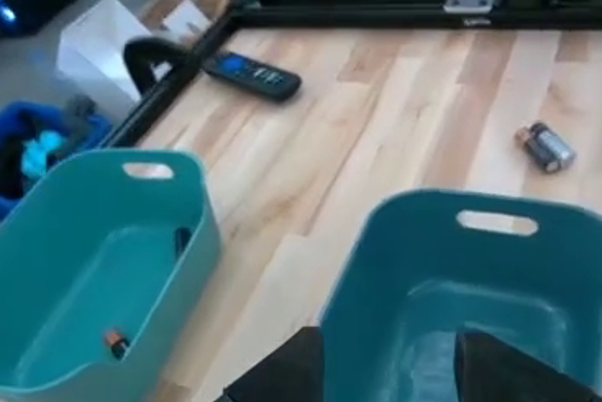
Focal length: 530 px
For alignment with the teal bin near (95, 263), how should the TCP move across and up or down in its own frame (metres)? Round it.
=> Left 0.22 metres, down 0.10 metres
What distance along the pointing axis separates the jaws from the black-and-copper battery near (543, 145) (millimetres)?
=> 345 millimetres
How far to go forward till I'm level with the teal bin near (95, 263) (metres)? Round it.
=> 0.34 metres
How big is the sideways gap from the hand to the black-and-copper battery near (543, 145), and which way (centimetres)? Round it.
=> Right 16 centimetres
